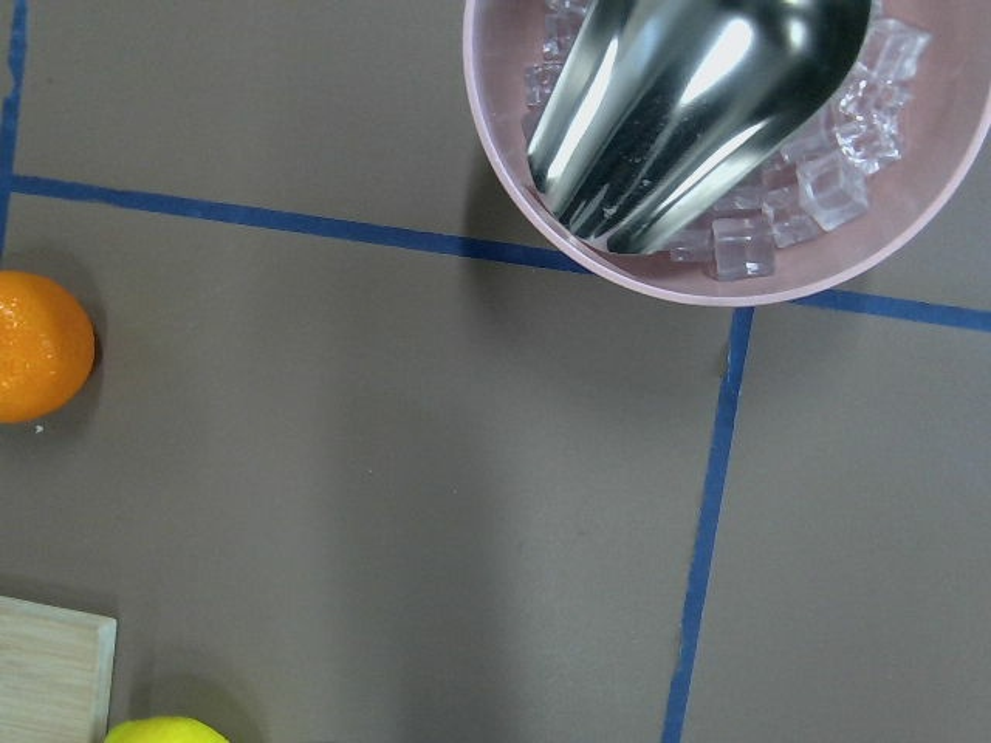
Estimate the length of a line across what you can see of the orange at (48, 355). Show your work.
Real size ≈ 6.9 cm
Edge pixels: (48, 279), (48, 412)
Size in pixels = 412 - 279 = 133 px
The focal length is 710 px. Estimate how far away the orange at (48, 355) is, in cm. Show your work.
Depth = focal length × real size / size in pixels = 710 × 6.9 / 133 = 36.8 cm
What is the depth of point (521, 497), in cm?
38.3
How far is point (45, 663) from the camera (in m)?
0.399
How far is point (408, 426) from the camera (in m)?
0.385
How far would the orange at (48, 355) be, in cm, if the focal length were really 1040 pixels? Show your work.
Depth = focal length × real size / size in pixels = 1040 × 6.9 / 133 = 54.0 cm
